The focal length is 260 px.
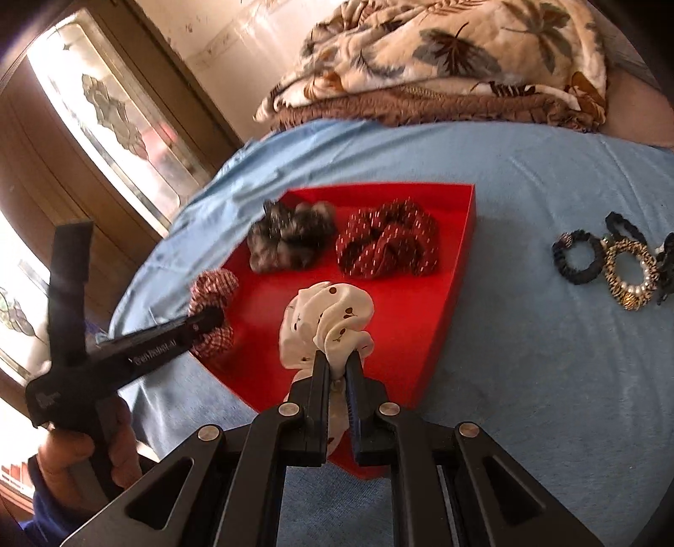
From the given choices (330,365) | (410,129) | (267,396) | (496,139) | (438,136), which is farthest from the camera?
(410,129)

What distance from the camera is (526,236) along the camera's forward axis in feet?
0.584

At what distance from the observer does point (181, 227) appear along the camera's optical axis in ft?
1.794

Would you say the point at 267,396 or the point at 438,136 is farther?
the point at 438,136

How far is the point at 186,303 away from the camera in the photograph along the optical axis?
0.327m

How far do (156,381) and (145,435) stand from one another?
6.9 centimetres

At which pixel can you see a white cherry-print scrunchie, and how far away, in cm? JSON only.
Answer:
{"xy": [327, 316], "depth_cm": 11.8}

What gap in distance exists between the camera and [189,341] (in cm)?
14.0

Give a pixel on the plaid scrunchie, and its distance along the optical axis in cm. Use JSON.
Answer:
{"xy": [213, 290], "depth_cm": 20.9}

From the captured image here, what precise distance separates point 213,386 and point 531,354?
0.263 metres

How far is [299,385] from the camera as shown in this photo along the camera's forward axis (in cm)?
9.3

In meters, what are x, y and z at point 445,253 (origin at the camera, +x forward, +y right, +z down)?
(0.201, 0.095, -0.031)

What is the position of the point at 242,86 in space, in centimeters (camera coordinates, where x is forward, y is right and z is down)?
(82.6, -39.9, -90.6)

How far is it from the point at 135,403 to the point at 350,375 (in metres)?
0.311

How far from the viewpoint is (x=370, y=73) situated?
353mm

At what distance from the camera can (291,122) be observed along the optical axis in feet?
2.029

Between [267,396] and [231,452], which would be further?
[267,396]

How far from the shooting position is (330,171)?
1.273ft

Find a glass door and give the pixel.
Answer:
[105, 126]

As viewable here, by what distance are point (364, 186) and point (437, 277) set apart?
0.132m
